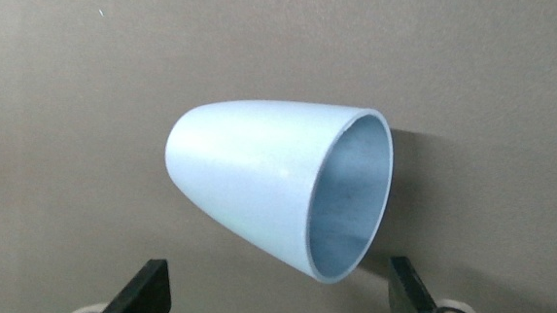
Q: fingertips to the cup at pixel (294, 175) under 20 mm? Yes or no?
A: no
